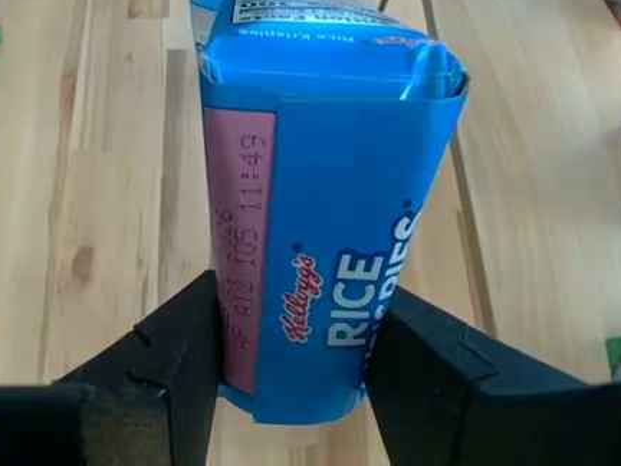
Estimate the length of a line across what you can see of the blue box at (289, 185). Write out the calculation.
Actual size ≈ 3.6 cm
Edges: (208, 191), (435, 175)
Size in pixels = √((435 - 208)² + (191 - 175)²) = 228 px
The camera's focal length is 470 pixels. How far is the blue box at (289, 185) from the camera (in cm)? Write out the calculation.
Distance = focal length · actual size / size in pixels = 470 · 3.6 / 228 = 7.4 cm
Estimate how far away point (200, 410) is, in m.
0.08
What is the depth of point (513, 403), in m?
0.05
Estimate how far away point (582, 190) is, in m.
0.27
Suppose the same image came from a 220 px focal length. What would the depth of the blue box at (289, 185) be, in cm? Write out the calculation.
Distance = focal length · actual size / size in pixels = 220 · 3.6 / 228 = 3.5 cm
